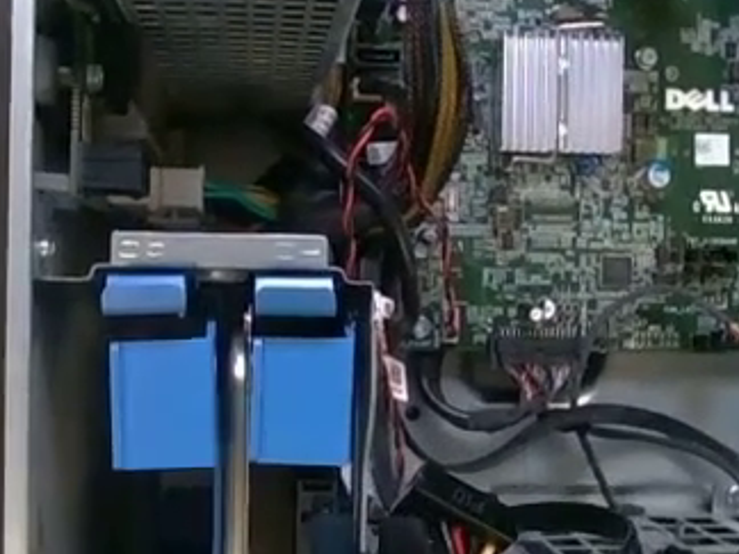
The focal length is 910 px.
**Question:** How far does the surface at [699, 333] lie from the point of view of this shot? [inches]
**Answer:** Close to 13.4 in.

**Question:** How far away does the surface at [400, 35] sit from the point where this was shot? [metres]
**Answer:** It's roughly 0.323 m from the lens.

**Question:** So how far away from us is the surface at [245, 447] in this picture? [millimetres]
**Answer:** 187 mm.

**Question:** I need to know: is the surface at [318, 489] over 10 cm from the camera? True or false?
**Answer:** true

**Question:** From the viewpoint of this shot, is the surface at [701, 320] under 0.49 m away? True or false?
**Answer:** true

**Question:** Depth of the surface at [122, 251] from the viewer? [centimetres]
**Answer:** 18.0 cm or so.

